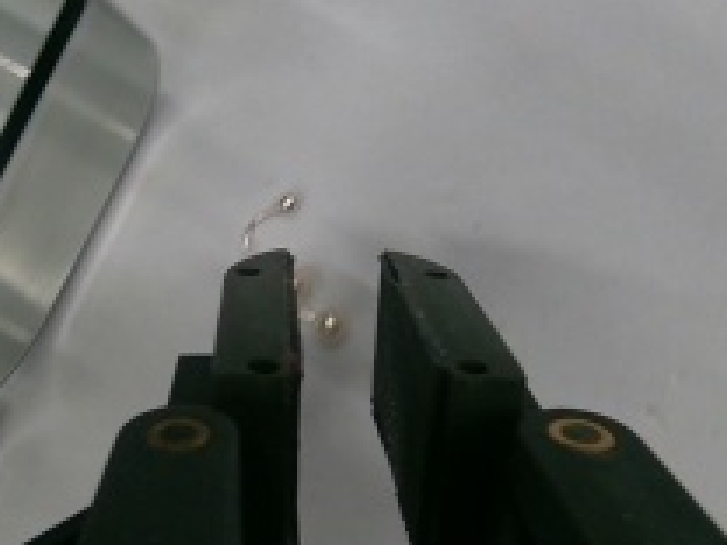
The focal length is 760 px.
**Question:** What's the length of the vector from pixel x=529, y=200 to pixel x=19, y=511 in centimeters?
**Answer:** Roughly 10.0 cm

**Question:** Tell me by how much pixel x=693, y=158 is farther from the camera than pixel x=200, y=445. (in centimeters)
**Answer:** Roughly 5.7 cm

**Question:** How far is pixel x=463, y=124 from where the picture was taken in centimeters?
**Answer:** Roughly 12.0 cm

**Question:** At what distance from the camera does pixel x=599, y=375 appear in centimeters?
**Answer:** Roughly 12.5 cm

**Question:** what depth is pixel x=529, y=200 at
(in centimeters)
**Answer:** Roughly 12.2 cm

